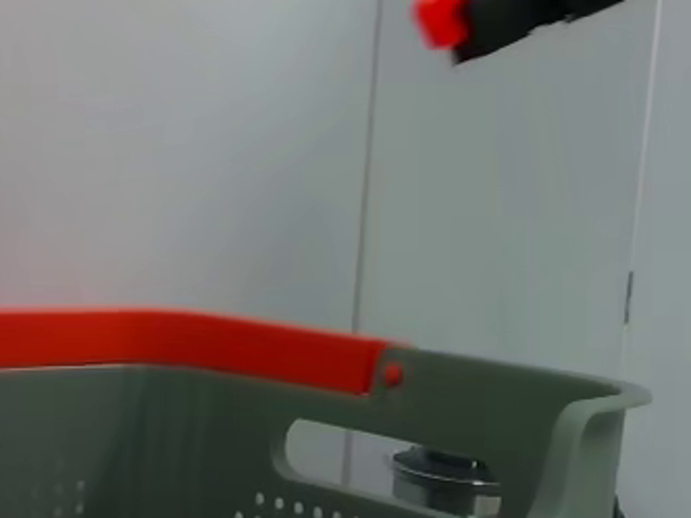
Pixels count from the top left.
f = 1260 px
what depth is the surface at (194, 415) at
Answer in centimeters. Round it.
Somewhere near 55 centimeters.
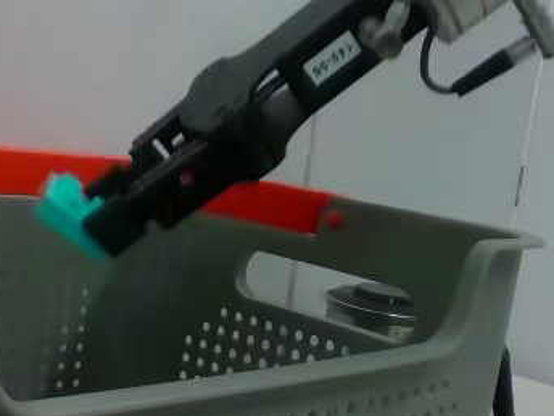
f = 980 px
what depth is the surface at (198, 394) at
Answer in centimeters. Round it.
Somewhere near 25 centimeters.
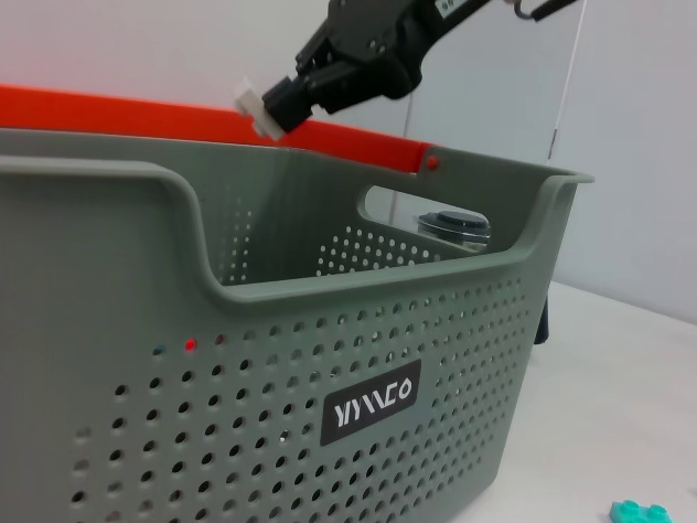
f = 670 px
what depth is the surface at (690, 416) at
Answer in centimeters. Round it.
Somewhere near 56 centimeters.
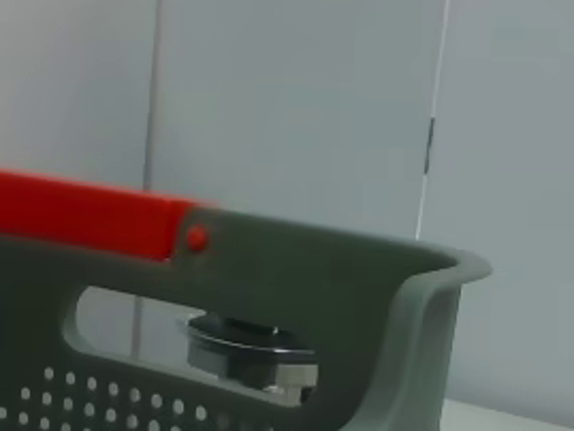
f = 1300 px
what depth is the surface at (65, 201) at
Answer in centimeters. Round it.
Somewhere near 49 centimeters.
